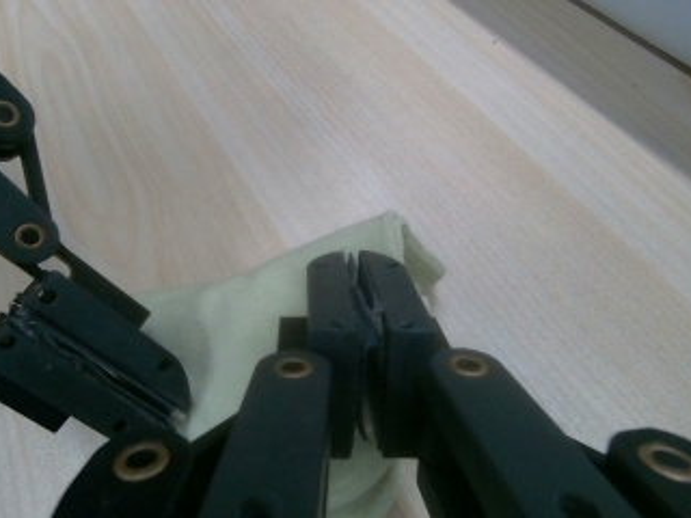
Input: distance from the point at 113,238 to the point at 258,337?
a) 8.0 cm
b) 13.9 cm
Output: a)
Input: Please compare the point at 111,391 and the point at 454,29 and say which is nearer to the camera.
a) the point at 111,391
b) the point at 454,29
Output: a)
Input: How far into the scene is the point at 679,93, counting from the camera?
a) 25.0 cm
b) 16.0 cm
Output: b)
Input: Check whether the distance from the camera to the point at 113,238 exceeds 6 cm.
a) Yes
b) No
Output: a)
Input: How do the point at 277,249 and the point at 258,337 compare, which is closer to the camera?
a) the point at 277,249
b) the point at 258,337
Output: b)
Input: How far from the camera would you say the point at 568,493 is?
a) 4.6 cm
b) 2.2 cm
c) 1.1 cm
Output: a)
